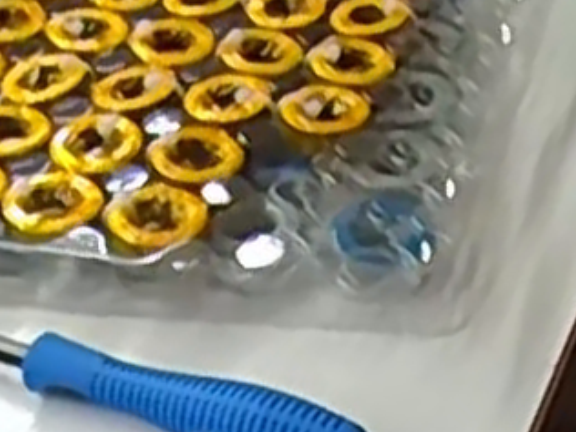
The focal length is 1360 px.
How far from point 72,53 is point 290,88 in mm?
112

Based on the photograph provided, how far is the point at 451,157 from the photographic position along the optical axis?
24.26 inches

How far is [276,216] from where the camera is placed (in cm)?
58.3

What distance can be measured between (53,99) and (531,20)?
24.3cm

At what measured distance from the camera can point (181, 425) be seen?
498 millimetres

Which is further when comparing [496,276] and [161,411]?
[496,276]

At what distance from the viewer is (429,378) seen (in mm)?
516

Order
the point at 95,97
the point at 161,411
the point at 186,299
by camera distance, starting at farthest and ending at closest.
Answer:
the point at 95,97
the point at 186,299
the point at 161,411

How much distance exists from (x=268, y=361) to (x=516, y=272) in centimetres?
11.7

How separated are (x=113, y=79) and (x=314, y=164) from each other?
0.110 meters

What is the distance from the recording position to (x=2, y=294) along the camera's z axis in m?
0.580

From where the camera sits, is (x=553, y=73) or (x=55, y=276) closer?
(x=55, y=276)

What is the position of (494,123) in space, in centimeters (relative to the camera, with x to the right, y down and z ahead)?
(9.7, -4.4, 63.2)

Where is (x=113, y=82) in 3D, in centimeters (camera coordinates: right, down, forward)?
(-8.1, -6.2, 64.3)

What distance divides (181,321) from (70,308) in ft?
0.159

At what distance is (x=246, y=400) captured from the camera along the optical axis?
486 mm

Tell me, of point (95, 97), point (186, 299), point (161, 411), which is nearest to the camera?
point (161, 411)

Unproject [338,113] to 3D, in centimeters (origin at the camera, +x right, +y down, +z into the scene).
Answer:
(2.3, -4.6, 61.1)

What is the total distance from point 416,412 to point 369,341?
0.037 metres

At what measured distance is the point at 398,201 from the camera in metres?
0.581

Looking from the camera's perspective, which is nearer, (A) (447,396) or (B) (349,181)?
(A) (447,396)

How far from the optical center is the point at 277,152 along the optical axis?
60.6cm

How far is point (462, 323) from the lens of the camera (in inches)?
21.84
